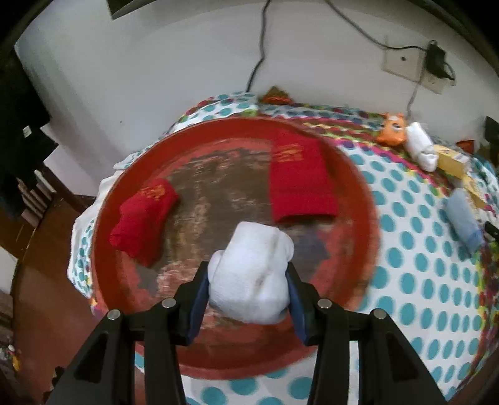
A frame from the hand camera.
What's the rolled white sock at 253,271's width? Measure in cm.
4.1 cm
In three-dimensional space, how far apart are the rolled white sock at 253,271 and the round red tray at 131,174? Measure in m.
0.244 m
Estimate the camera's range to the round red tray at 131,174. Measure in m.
0.242 m
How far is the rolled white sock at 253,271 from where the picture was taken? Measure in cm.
9.1 cm
